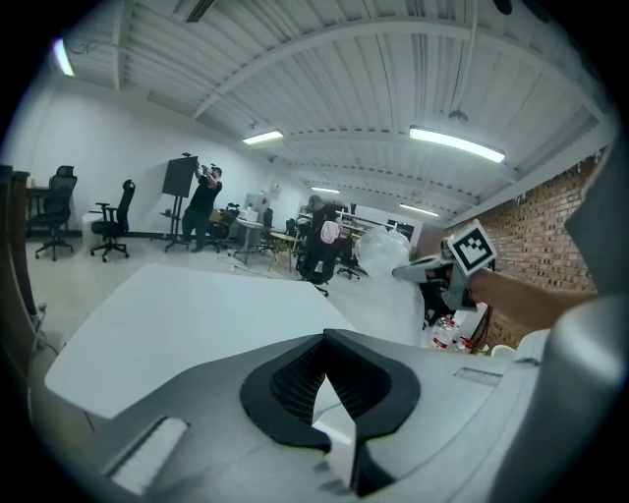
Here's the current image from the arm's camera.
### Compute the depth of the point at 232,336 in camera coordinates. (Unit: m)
0.322 m

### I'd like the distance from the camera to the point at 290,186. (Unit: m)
4.791 m

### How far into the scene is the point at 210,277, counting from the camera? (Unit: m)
0.539 m

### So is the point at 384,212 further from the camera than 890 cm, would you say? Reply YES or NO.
NO

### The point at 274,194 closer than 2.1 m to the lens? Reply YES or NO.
NO

